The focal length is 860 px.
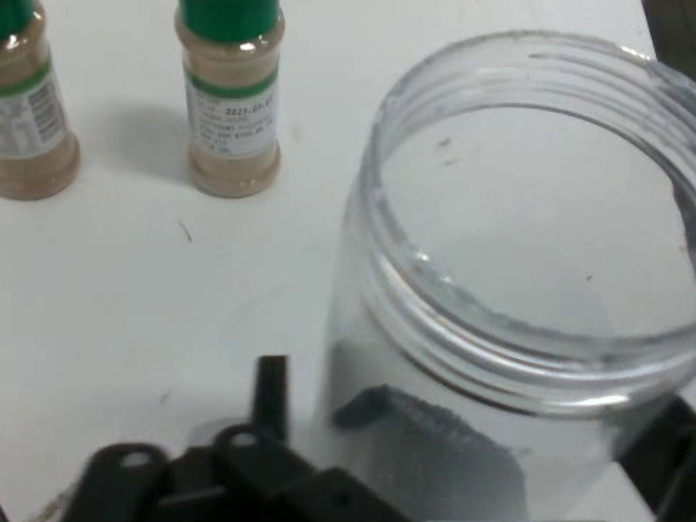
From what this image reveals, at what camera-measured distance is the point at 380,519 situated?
0.109 meters

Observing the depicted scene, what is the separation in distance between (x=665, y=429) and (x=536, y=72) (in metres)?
0.066

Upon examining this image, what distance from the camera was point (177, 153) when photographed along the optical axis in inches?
14.01

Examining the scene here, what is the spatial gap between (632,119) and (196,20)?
0.170m

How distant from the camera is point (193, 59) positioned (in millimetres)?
294

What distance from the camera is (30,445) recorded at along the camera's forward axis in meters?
0.280

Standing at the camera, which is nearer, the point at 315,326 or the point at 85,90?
the point at 315,326

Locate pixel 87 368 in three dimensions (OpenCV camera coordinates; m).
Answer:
(-0.091, 0.037, 0.298)

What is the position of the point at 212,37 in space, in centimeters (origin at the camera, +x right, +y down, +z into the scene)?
(-4.4, -7.3, 28.4)

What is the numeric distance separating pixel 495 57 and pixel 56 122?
216mm

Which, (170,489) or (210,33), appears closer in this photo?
(170,489)

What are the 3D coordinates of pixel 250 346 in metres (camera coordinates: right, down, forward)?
(-0.035, 0.031, 0.309)

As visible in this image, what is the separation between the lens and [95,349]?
11.89 inches

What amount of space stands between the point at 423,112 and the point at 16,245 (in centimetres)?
22.6

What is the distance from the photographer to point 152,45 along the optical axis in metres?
0.390

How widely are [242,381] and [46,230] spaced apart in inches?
3.90

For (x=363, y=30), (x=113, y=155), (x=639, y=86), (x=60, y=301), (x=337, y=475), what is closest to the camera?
(x=337, y=475)

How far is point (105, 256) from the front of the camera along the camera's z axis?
32.4 cm

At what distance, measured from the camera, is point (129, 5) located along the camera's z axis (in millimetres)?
403

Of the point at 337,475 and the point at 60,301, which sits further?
the point at 60,301

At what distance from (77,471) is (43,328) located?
0.057 m

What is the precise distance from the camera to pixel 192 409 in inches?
11.52

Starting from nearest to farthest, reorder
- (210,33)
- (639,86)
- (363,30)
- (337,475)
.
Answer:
1. (337,475)
2. (639,86)
3. (210,33)
4. (363,30)
